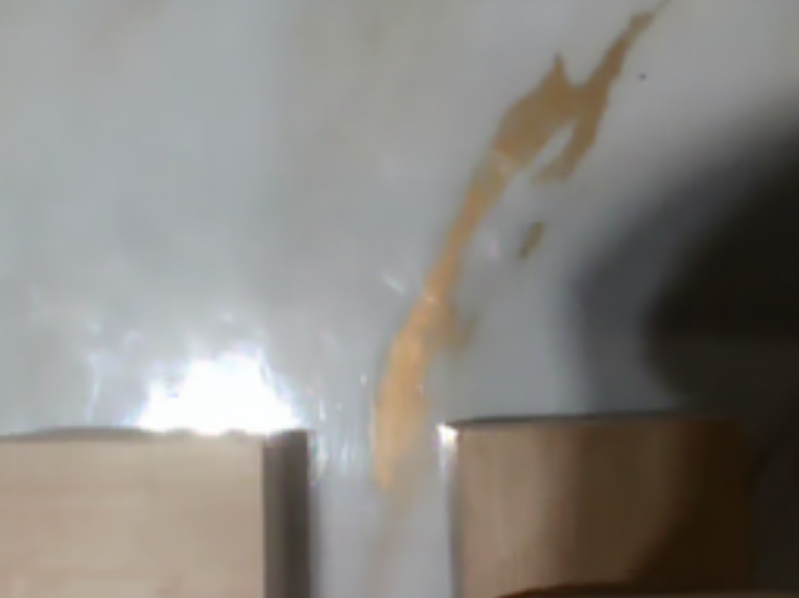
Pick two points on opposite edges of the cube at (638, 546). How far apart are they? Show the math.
True size ≈ 4.9 cm
Opposite edges: (451, 553), (749, 542)
Size in the image = √((749 - 451)² + (553 - 542)²) = 298 px
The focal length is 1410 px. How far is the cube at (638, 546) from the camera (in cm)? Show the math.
Depth = focal length · true size / size in the image = 1410 · 4.9 / 298 = 23.2 cm
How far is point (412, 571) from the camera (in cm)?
28.6
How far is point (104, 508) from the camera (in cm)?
23.5
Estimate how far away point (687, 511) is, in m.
0.230
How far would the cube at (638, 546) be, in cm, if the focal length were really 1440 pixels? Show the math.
Depth = focal length · true size / size in the image = 1440 · 4.9 / 298 = 23.7 cm
